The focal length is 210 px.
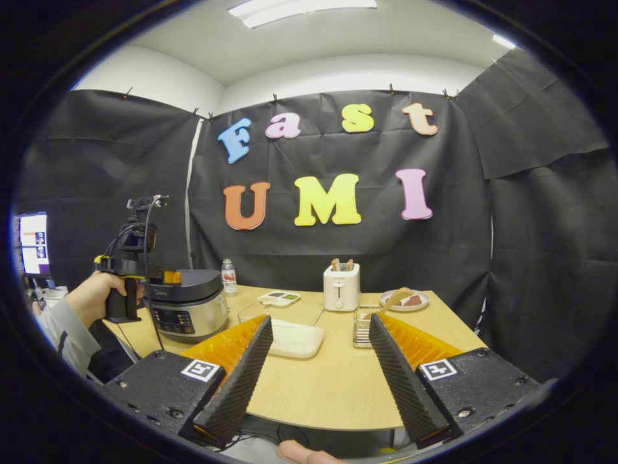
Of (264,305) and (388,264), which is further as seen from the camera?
(388,264)

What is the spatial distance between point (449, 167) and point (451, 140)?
216 millimetres

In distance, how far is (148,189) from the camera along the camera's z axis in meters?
0.947

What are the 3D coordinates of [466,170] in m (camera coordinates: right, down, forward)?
(0.872, -0.398, 0.856)

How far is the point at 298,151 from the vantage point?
44.98 inches

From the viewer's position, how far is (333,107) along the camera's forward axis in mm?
1110

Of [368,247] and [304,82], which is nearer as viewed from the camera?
[368,247]

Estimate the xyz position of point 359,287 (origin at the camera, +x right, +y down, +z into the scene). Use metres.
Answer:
(0.193, 0.243, 0.750)

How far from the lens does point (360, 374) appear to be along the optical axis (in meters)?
0.330

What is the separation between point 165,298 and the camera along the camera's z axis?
389mm

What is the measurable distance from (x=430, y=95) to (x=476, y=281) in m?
1.408

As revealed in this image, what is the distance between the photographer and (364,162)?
106.8 cm

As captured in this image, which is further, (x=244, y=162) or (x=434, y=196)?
(x=244, y=162)

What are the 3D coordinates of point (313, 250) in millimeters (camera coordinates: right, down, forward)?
(25, 110, 1087)

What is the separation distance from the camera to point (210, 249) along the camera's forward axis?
1224 mm

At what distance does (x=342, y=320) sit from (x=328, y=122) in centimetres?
120.9

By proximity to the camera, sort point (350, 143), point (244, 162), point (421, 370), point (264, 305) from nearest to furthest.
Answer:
point (421, 370), point (264, 305), point (350, 143), point (244, 162)

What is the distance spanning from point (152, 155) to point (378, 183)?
1.403m

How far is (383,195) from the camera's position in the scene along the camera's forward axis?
3.294 ft

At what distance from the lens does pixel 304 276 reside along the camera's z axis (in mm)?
1086

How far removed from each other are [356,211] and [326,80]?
1.209 metres

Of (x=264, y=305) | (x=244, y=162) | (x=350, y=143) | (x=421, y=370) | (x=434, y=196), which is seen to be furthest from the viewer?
(x=244, y=162)

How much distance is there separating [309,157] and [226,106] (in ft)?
3.569
